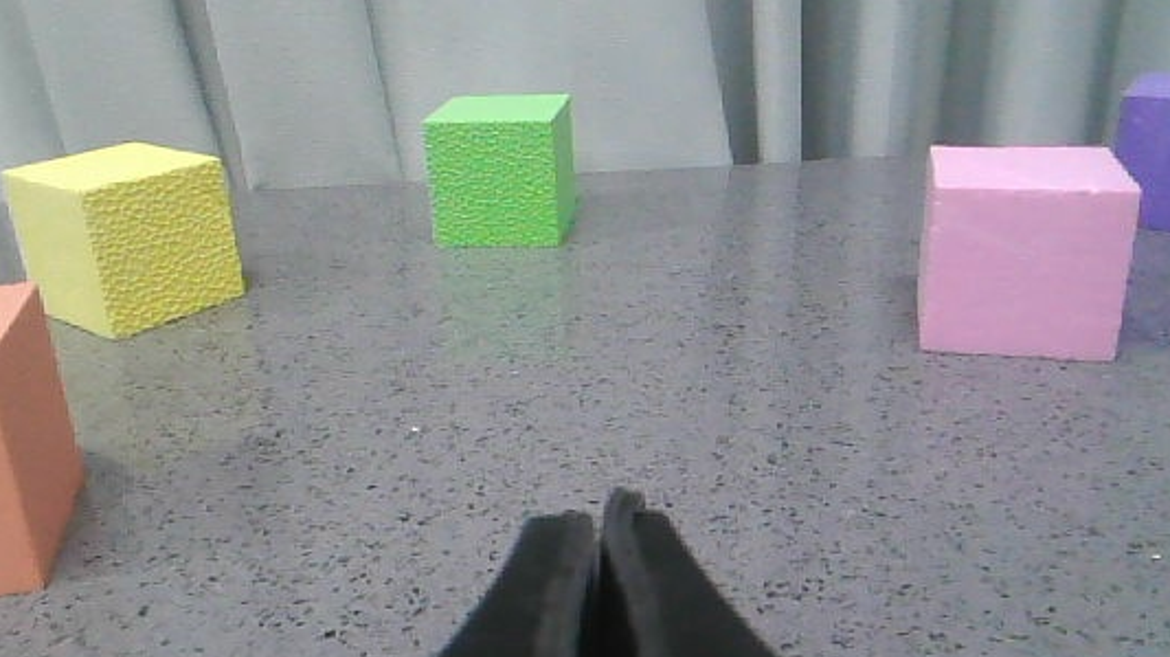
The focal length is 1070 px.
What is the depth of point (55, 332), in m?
0.435
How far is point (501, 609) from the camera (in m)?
0.095
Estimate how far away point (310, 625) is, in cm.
25.5
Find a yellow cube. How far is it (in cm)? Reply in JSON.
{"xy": [126, 240], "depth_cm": 41.7}
